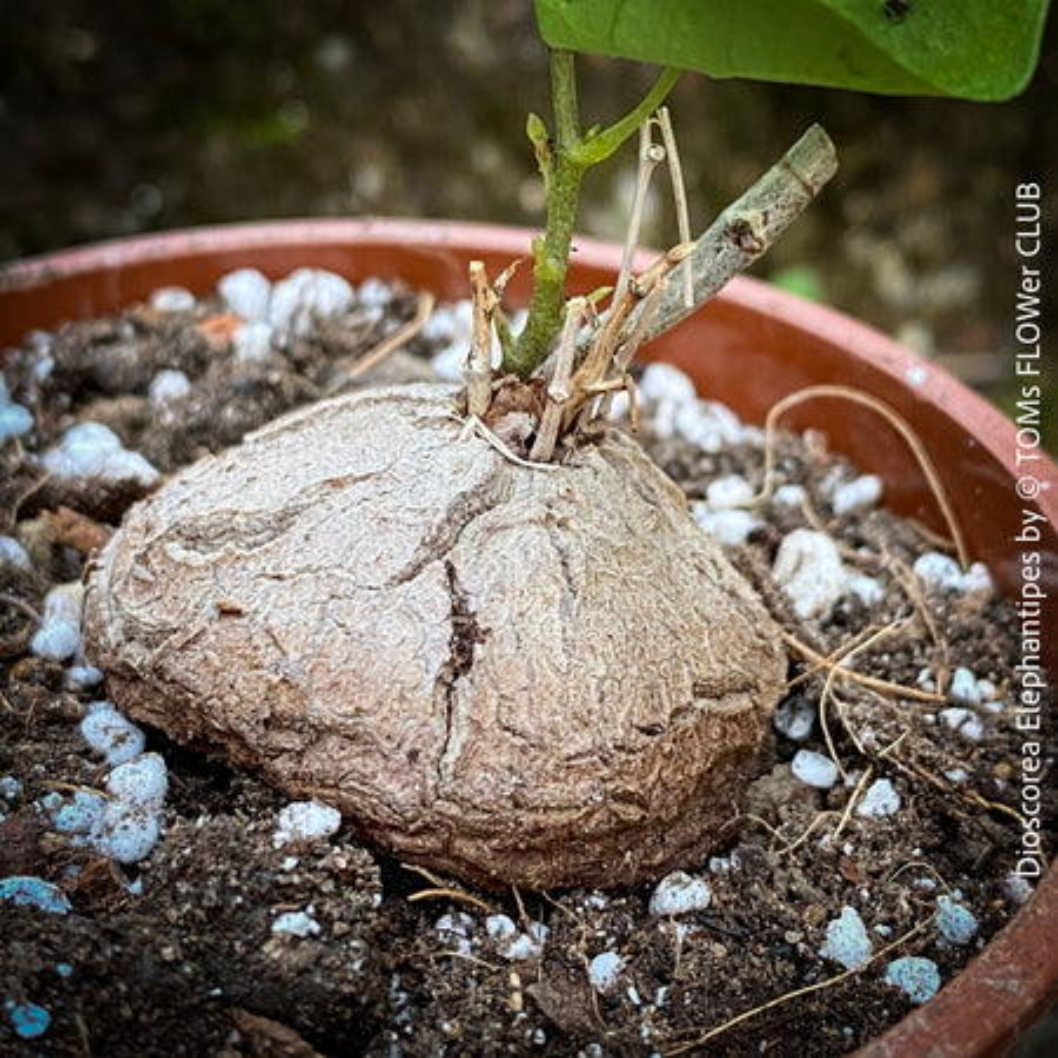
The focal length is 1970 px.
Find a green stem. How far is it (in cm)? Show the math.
Position in the image: (565, 205)
Opposite edges: (520, 377), (572, 55)
Span in the image = √((572 − 520)² + (377 − 55)²) = 326 px
Physical span ≈ 2.4 cm
Distance = focal length × physical span ÷ span in the image = 1970 × 2.4 ÷ 326 = 14.5 cm
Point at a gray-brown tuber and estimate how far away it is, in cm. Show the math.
Position in the image: (447, 640)
Opposite edges: (109, 546), (767, 734)
Span in the image = √((767 − 109)² + (734 − 546)²) = 684 px
Physical span ≈ 5.0 cm
Distance = focal length × physical span ÷ span in the image = 1970 × 5.0 ÷ 684 = 14.4 cm
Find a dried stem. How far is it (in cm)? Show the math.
Position in the image: (751, 226)
Opposite edges: (647, 337), (831, 142)
Span in the image = √((831 − 647)² + (337 − 142)²) = 268 px
Physical span ≈ 1.9 cm
Distance = focal length × physical span ÷ span in the image = 1970 × 1.9 ÷ 268 = 14.0 cm
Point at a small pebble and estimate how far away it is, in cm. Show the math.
Position in the image: (97, 457)
Opposite edges: (45, 452), (156, 471)
Span in the image = √((156 − 45)² + (471 − 452)²) = 113 px
Physical span ≈ 1.0 cm
Distance = focal length × physical span ÷ span in the image = 1970 × 1.0 ÷ 113 = 17.4 cm
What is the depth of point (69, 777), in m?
0.147
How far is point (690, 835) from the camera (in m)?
0.149
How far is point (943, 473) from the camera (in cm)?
17.7
